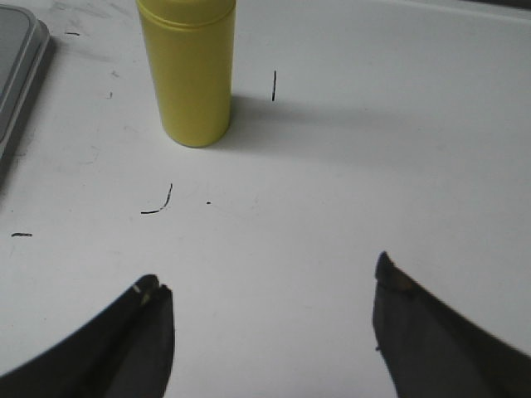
The scale at (x=25, y=36) — how far ahead of the fingertips along the approach axis? Roughly 0.286 m.
The scale at (x=25, y=36) right of the gripper? Return a boolean. False
Which way in the onboard image, up or down, gets the tool pointing at the scale at (x=25, y=36)? Up.
